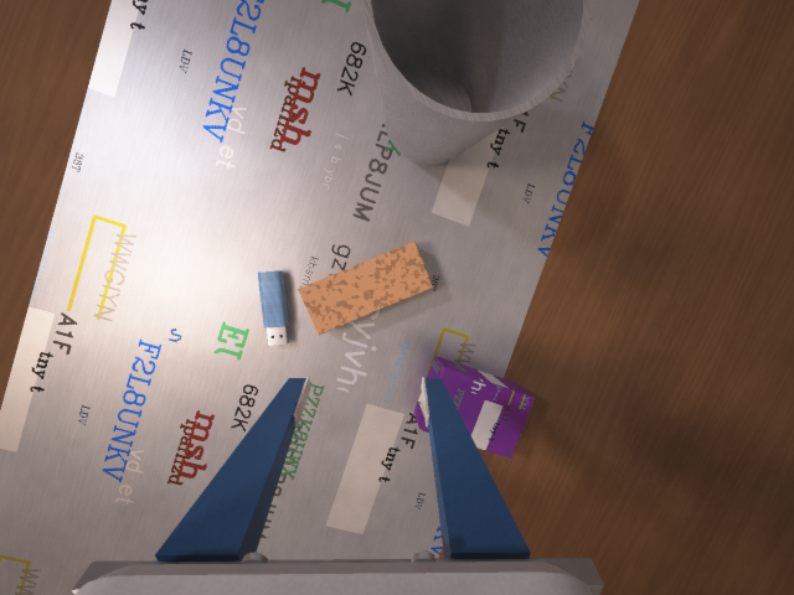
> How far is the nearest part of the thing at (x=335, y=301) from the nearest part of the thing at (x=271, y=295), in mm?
11
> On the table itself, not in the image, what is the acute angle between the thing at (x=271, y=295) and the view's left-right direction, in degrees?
85
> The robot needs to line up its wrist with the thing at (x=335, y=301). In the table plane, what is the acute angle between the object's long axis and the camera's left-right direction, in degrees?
22
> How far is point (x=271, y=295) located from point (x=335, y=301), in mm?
42
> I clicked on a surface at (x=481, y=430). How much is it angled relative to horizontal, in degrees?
0
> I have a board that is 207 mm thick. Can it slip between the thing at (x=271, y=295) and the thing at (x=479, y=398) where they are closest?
No.
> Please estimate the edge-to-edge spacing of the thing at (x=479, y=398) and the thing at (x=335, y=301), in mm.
46
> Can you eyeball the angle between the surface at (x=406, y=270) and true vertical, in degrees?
90
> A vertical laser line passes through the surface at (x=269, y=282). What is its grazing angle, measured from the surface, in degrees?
89
